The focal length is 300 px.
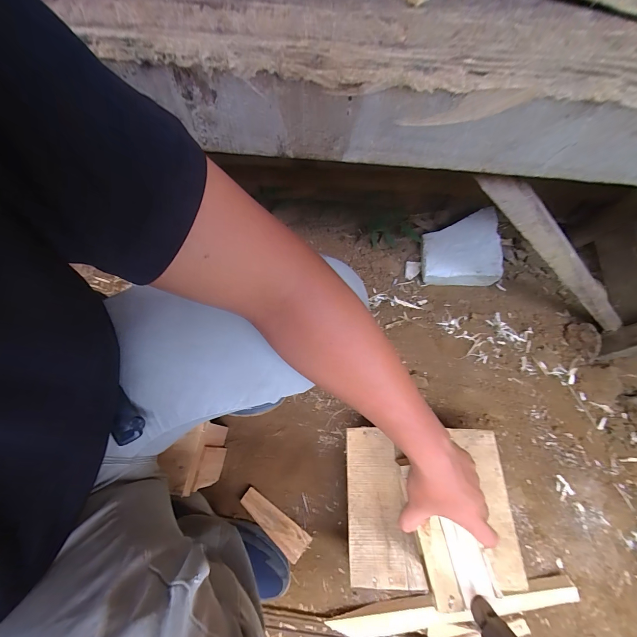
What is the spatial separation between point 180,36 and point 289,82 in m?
0.090

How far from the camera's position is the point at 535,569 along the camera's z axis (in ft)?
1.719

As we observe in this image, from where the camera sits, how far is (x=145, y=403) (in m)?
0.350

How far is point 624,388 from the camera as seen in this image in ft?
2.335

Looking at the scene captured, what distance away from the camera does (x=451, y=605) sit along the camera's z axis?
13.07 inches

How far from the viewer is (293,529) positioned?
0.565 metres

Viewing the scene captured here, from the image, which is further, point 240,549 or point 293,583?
point 293,583

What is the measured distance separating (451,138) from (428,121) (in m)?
0.029

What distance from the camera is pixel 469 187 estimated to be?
2.481 feet

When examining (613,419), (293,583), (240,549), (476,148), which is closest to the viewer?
(476,148)

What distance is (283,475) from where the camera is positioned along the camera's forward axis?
1.946 ft

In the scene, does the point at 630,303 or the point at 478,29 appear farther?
the point at 630,303

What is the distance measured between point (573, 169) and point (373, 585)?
0.596 metres

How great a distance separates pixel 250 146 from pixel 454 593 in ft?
1.719

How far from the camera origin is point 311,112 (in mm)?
245

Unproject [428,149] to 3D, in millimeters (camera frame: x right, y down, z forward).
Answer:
(99, -153, 266)

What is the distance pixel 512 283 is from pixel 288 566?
0.881m

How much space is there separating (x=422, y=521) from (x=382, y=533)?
6.47 inches

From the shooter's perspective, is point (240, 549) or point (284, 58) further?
point (240, 549)

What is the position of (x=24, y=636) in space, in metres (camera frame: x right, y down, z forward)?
(-0.208, 0.225, 0.210)

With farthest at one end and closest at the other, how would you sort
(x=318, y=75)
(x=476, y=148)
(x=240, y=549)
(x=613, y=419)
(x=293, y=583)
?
(x=613, y=419)
(x=293, y=583)
(x=240, y=549)
(x=476, y=148)
(x=318, y=75)

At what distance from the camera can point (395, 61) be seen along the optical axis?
0.222 m

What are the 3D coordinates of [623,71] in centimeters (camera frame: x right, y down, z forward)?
(22.3, -18.0, 21.6)
